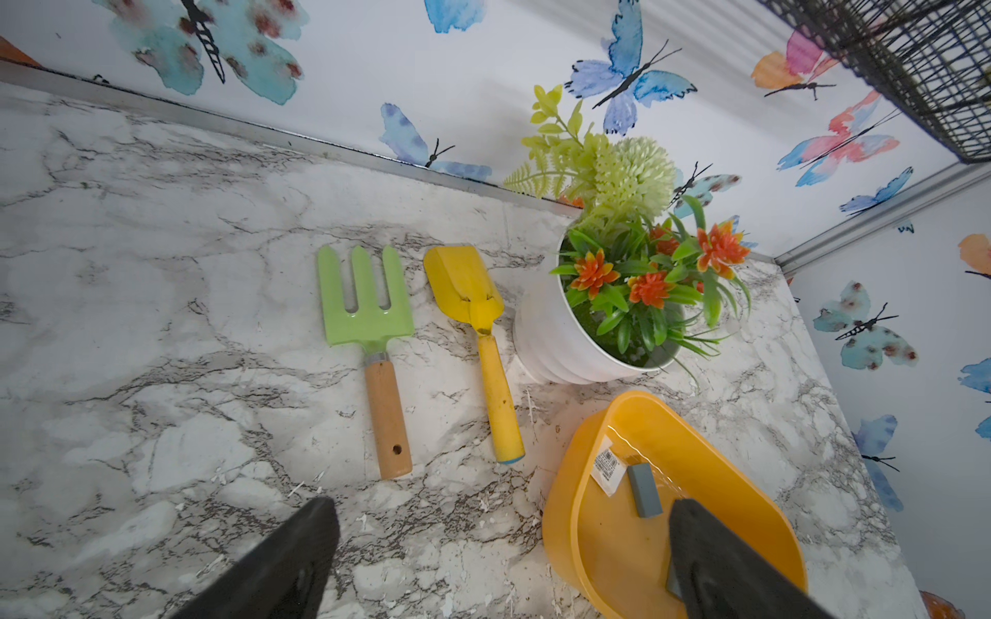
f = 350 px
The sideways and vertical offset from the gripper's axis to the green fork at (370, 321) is 11.1 cm left and 5.0 cm down.
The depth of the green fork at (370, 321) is 29.6 cm.
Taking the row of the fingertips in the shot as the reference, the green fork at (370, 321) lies above it.
